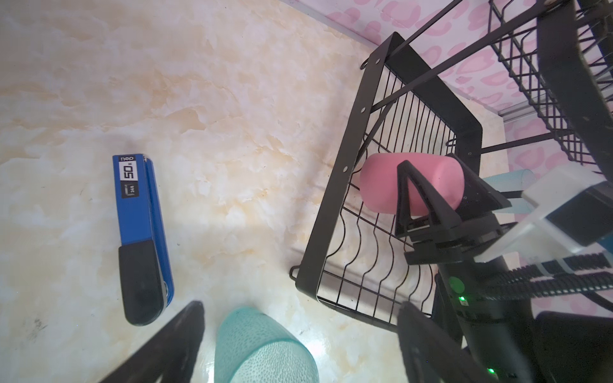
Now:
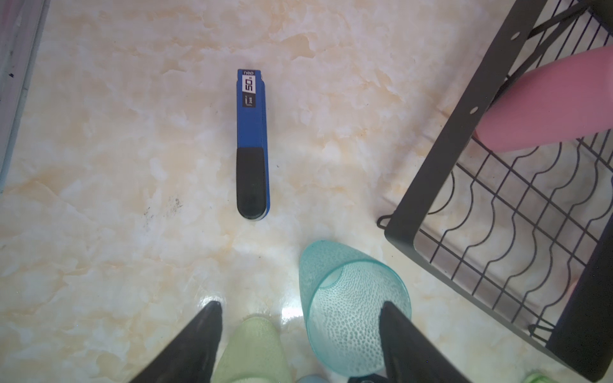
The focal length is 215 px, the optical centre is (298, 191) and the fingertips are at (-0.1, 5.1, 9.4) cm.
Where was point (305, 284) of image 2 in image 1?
[219, 376]
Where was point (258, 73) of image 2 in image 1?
[139, 157]
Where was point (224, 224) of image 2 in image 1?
[115, 329]
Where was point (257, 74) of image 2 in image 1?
[138, 159]
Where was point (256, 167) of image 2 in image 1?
[145, 262]
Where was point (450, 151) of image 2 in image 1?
[335, 204]
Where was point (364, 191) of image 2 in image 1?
[273, 247]
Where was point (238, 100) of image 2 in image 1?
[117, 190]
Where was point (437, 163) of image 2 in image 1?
[325, 216]
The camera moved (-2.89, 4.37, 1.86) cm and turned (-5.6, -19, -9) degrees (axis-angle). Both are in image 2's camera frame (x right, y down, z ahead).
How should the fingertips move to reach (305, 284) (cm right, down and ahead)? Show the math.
In image 1: (219, 376)
Lens distortion: small
With the camera's turn undone = (219, 376) rotated by (5.6, 19, 9) degrees = (274, 323)
Disparity in y = 323 - 284 = 39 px
Pixels from centre = 323 - 191 = 132 px
Depth = (focal length * move down - pixels from centre * move ahead) / disparity = (215 * 4.37 - 132 * 1.86) / 39 = (939.55 - 245.52) / 39 = 694.03 / 39 = 17.8 cm
Right of the camera ≈ 0.6 cm
Down from the camera ≈ 7.2 cm
Offset = (right, down, depth) - fingertips = (0.6, 7.2, 17.8) - (-0.1, 5.1, 9.4) = (0.7, 2.1, 8.4) cm
Between the fingers? no
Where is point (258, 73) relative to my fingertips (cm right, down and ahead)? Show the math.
In image 1: (139, 157)
Lens distortion: small, but non-square pixels can throw off triangulation
Estimated depth ≈ 22.2 cm
Right of the camera ≈ -4.1 cm
Down from the camera ≈ -11.4 cm
Offset = (right, down, depth) - fingertips = (-4.1, -11.4, 22.2) - (-0.1, 5.1, 9.4) = (-4.0, -16.5, 12.8) cm
Between the fingers? no
